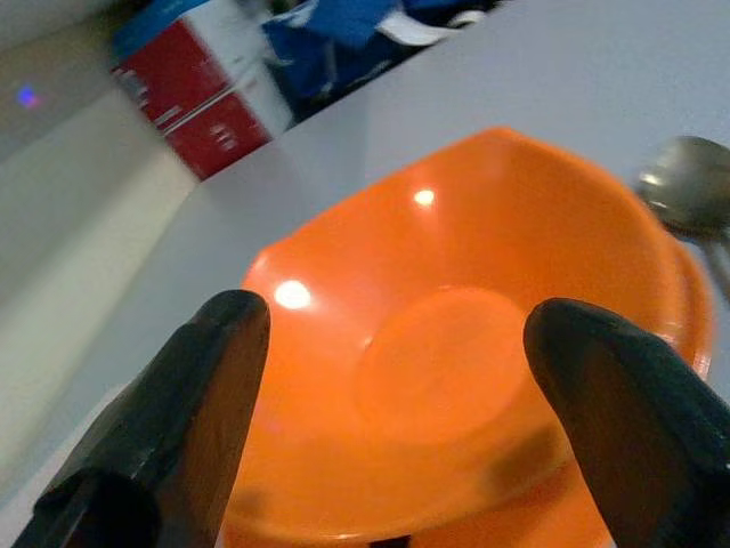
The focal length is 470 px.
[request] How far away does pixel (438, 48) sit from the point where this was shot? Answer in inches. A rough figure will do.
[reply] 24
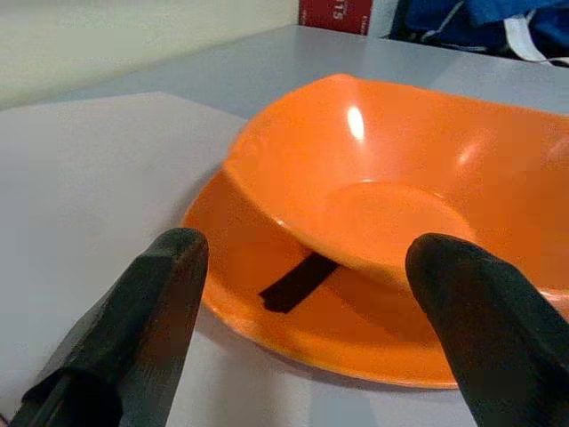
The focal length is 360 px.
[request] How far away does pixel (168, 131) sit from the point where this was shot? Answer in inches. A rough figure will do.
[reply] 13
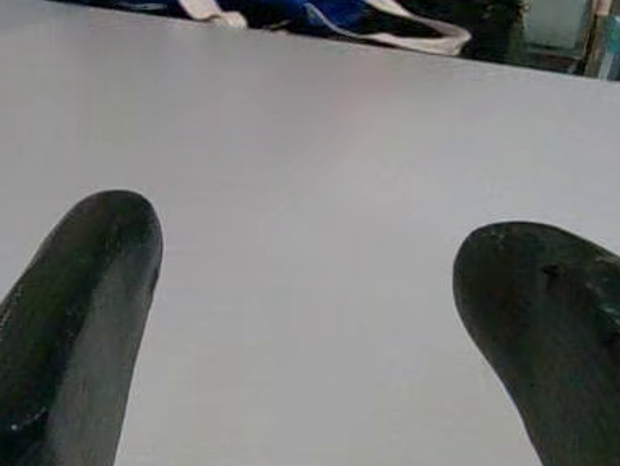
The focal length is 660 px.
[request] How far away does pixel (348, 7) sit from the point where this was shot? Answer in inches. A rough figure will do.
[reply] 32
